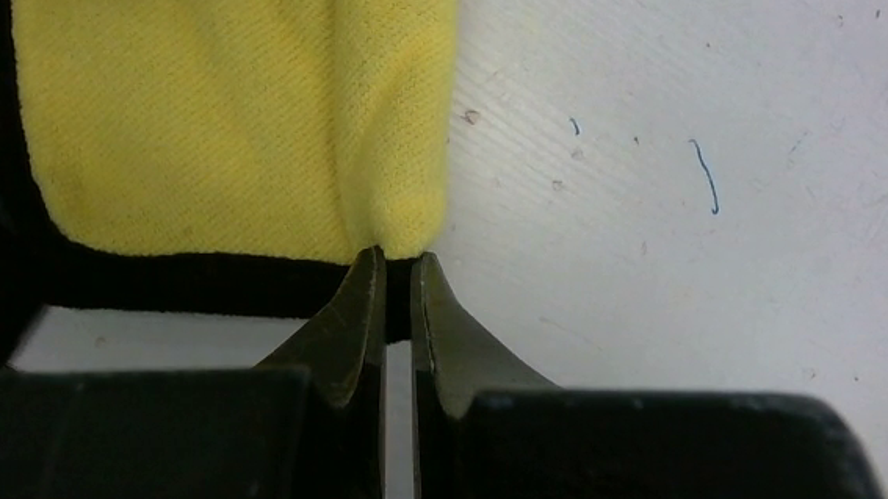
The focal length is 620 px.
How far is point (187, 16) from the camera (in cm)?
15.4
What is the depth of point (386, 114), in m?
0.146
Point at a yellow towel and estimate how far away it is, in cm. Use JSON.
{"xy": [234, 21], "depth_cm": 15.3}
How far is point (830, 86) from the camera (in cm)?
19.1
